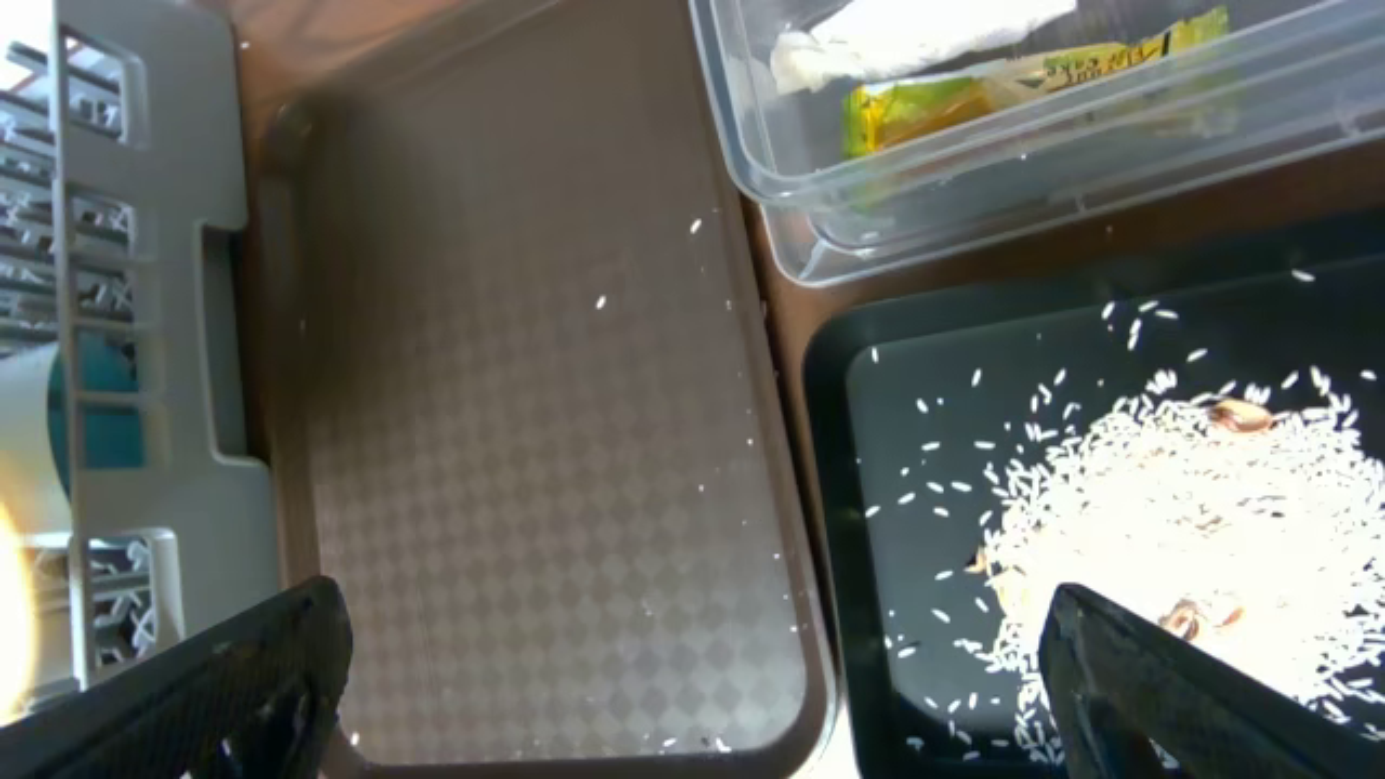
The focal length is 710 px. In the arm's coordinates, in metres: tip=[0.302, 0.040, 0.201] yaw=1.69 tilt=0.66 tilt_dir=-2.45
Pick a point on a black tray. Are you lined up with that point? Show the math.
Black tray: pixel (1271, 323)
Spot straight below the gripper: (884, 526)
Offset right in the image: about 0.132 m
Offset up in the image: about 0.074 m
Image right, in the arm's axes = (cos(yaw), sin(yaw)) = (cos(1.69), sin(1.69)) = (-0.119, 0.993)
Image up, in the arm's axes = (-sin(yaw), cos(yaw)) = (-0.993, -0.119)
Move = offset right * image right + offset up * image up = 0.132 * (-0.119, 0.993) + 0.074 * (-0.993, -0.119) = (-0.089, 0.122) m
New position = tip + move = (0.302, 0.040) + (-0.089, 0.122) = (0.213, 0.162) m
Distance to move = sqrt((-0.089)^2 + 0.122^2) = 0.151 m
Lined up (within 0.02 m)? 0.151 >= 0.02, so no
